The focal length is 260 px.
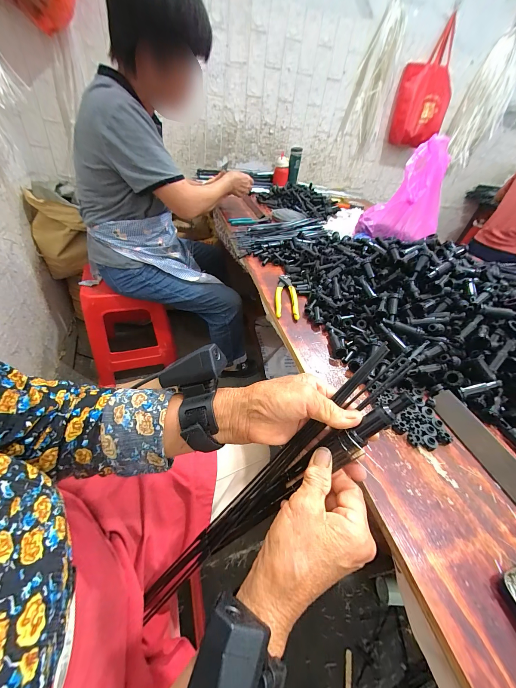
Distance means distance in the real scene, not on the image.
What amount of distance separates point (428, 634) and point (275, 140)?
187.8 centimetres

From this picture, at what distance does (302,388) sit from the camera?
0.799ft

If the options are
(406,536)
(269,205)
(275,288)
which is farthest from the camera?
(269,205)

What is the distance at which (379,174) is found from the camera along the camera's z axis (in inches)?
65.83

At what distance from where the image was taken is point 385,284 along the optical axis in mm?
565

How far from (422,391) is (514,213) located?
5.872ft

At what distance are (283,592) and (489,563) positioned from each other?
243 millimetres

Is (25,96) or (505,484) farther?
(25,96)

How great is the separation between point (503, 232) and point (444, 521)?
1.948 m

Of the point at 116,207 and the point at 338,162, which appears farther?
the point at 338,162

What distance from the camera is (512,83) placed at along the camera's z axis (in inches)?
55.24

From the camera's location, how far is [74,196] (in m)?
1.195

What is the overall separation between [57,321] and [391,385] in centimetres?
147.5

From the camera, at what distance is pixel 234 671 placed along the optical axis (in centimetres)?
13.5

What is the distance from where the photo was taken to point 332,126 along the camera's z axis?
149.8cm

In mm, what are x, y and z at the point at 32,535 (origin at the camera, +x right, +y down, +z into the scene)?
(-161, 137, 186)

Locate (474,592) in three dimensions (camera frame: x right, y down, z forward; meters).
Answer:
(0.208, 0.238, 0.249)

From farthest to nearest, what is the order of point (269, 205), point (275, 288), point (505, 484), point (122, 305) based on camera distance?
point (269, 205) > point (122, 305) > point (275, 288) > point (505, 484)

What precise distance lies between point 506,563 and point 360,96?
190.8 cm

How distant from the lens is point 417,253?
56.5 centimetres

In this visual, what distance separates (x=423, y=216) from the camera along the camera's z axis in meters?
0.769

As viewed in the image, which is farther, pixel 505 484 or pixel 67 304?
pixel 67 304

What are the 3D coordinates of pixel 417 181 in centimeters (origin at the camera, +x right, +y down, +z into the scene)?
(44.0, -44.9, 71.5)
